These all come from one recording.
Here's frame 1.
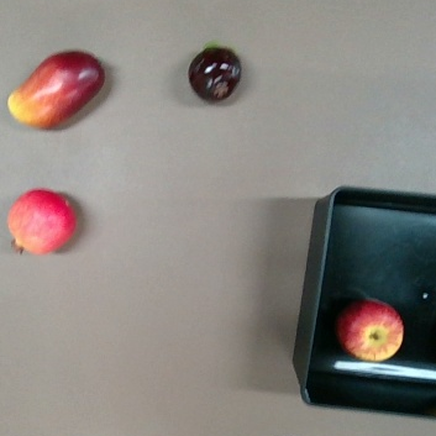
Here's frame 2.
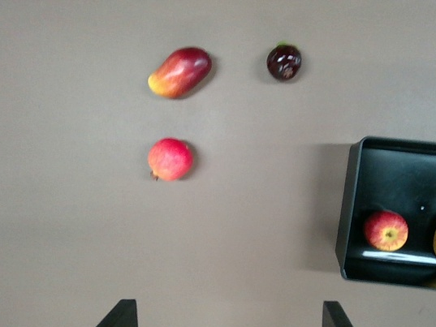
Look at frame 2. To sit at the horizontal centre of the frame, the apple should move left.
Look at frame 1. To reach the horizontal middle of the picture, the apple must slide left.
